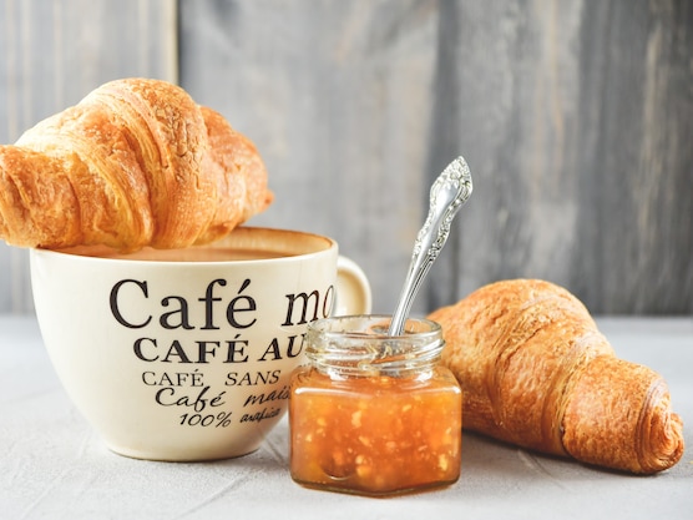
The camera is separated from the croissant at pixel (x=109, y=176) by 626 millimeters.
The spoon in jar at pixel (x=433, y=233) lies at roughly 644 millimeters from the camera.
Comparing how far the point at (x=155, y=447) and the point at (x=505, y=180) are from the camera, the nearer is the point at (x=155, y=447).
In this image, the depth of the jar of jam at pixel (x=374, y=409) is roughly 592 millimeters.
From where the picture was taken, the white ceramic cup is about 619 millimeters away.
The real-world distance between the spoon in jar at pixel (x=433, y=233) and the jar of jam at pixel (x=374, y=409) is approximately 86 millimeters.
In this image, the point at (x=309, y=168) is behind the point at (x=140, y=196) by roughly 314 millimeters.
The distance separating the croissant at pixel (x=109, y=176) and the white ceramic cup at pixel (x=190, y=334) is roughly 68 millimeters.
